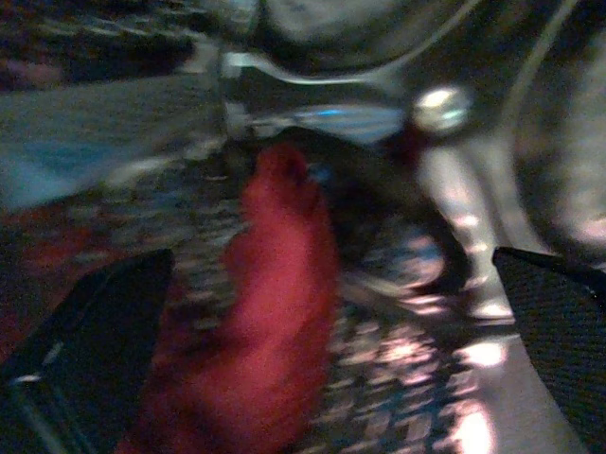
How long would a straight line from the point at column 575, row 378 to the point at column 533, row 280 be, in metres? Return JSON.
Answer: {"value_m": 0.022}
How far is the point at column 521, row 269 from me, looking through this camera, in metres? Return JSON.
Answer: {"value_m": 0.093}
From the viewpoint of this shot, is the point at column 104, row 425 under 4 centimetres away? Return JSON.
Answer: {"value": false}
